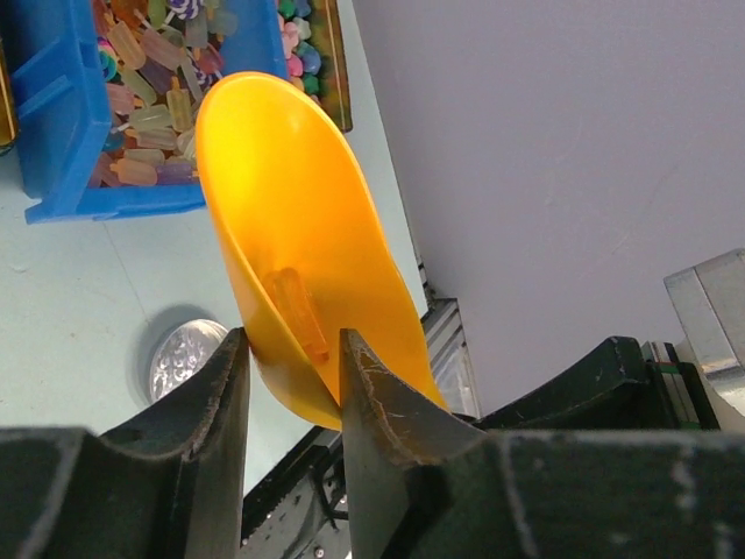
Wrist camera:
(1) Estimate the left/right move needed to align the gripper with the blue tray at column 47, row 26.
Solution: 125 mm to the left
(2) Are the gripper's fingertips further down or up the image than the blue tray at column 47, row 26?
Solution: down
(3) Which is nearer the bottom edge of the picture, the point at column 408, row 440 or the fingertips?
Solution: the point at column 408, row 440
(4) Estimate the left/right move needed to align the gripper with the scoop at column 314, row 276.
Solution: 5 mm to the right
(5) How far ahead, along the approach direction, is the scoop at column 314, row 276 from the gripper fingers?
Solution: 27 mm
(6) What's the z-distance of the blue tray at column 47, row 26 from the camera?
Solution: 245 mm
